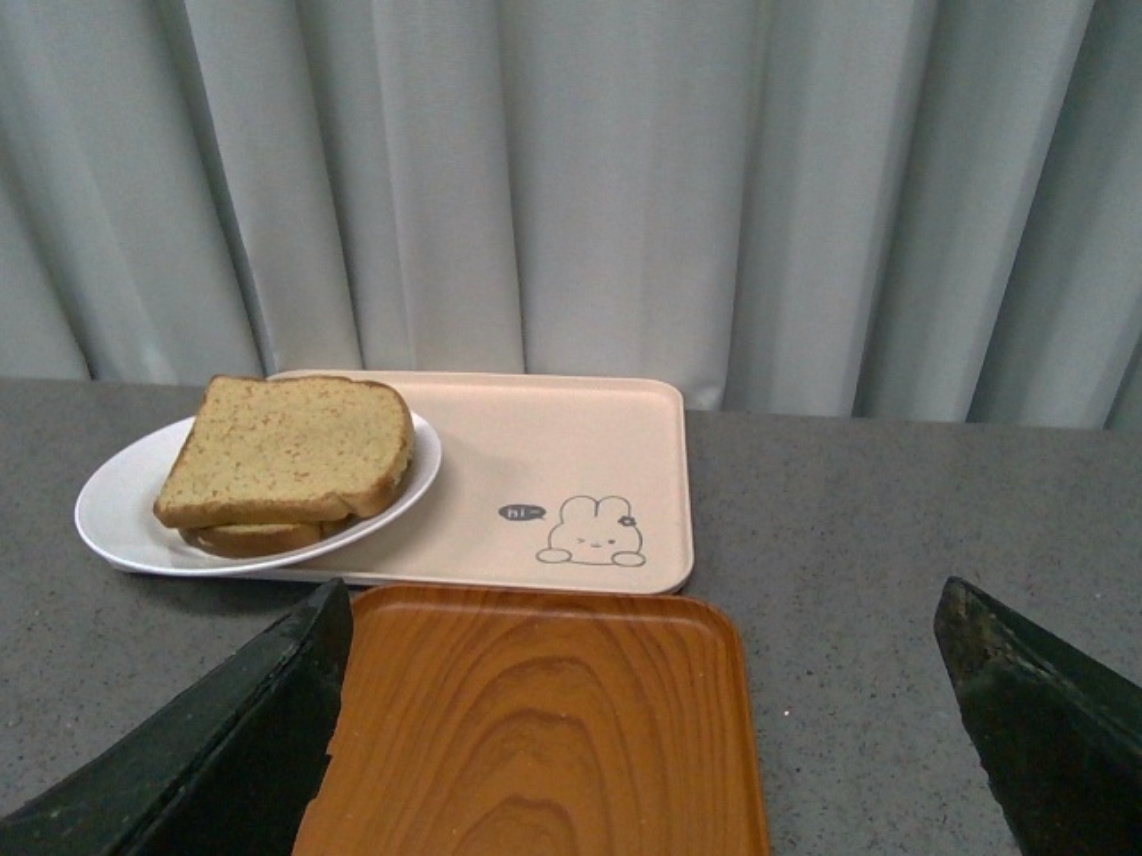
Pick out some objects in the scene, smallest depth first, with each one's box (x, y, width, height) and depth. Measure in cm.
1. brown wooden tray: [294, 583, 475, 273]; 35.0 cm
2. bread sandwich: [153, 374, 261, 184]; 43.3 cm
3. white plate: [75, 414, 368, 162]; 44.9 cm
4. pink bunny tray: [261, 371, 431, 223]; 52.2 cm

